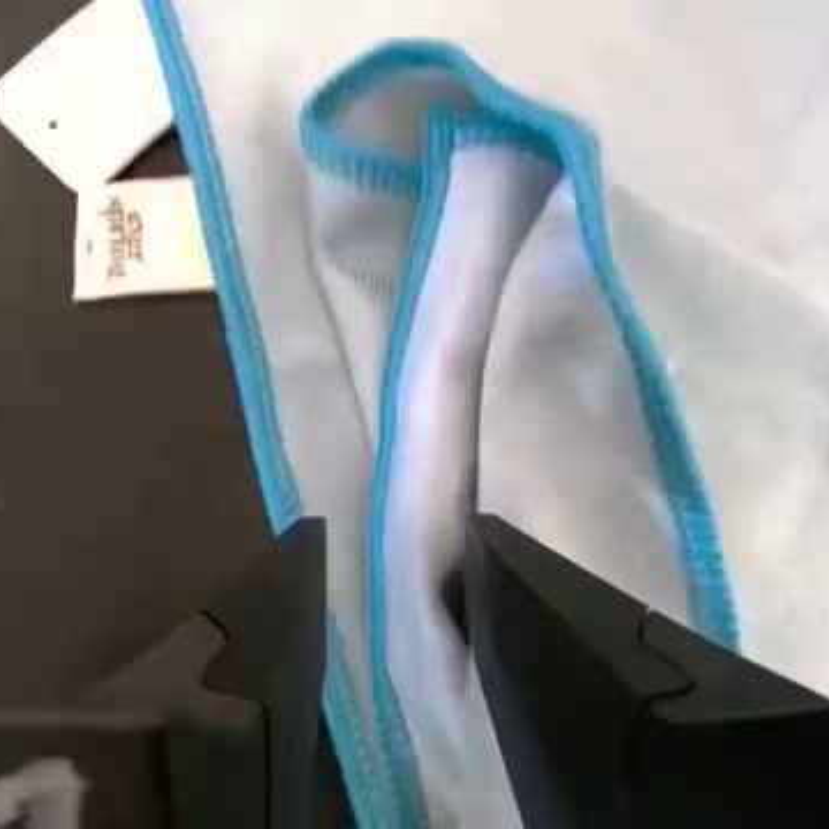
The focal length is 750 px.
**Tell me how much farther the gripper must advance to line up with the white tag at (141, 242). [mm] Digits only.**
62

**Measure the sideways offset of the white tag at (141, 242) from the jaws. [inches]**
1.9 left

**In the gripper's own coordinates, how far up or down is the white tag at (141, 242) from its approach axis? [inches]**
1.4 up

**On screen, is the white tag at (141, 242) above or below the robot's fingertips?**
above

